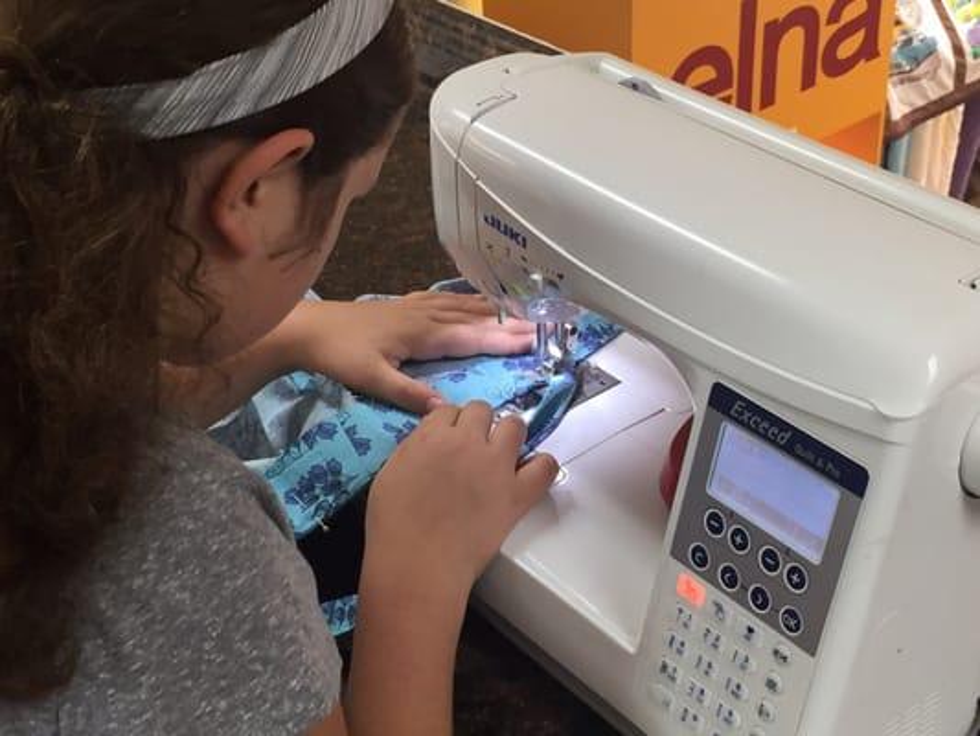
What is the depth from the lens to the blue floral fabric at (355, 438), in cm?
94.0
